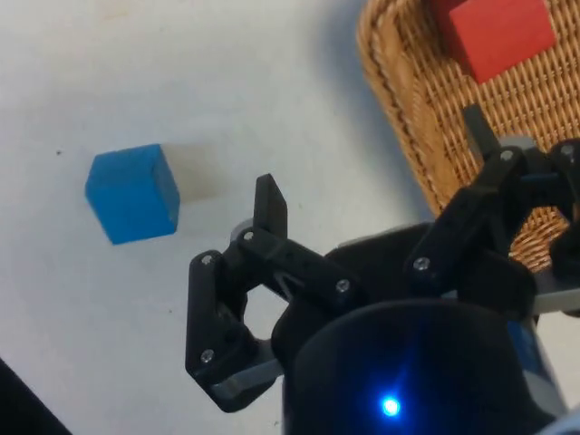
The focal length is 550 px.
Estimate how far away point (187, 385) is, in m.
0.593
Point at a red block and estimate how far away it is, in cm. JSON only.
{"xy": [490, 35], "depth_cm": 31.0}
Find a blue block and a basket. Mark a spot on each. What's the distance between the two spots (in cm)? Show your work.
Blue block: pixel (131, 194), depth: about 37.7 cm
Basket: pixel (421, 90), depth: about 38.2 cm
Gap in the image plane: about 21.1 cm
Depth gap = 38.2 - 37.7 = 0.5 cm
Total distance = sqrt(gap in the image plane^2 + depth gap^2) = sqrt(21.1^2 + 0.5^2) = 21.1 cm
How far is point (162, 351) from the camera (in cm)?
55.5
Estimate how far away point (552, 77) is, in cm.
38.9
